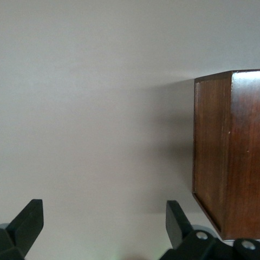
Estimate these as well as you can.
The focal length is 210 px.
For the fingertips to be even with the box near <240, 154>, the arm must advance 23.6 centimetres.
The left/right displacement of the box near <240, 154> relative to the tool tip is 24.6 centimetres right.
